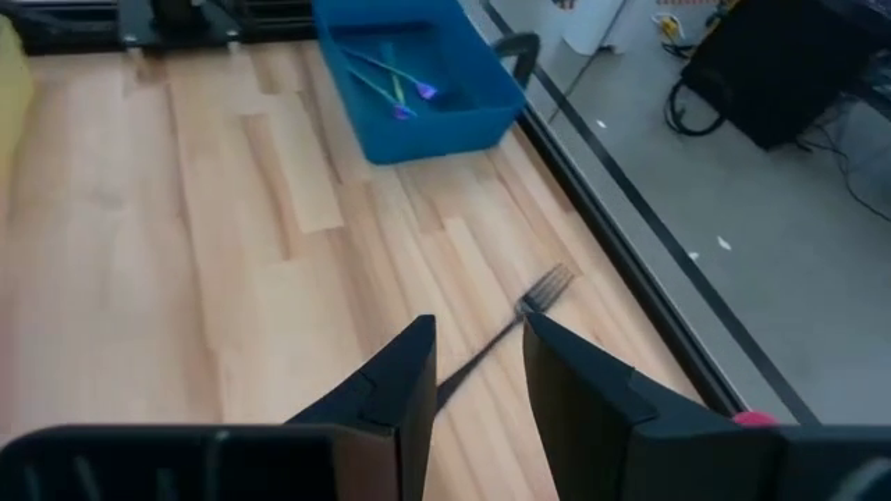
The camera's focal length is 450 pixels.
| forward reach from the fingertips to the dark fork at (x=510, y=326) | 26.5 cm |
| the dark fork at (x=510, y=326) lateral displacement from the fingertips | Right 5.1 cm |
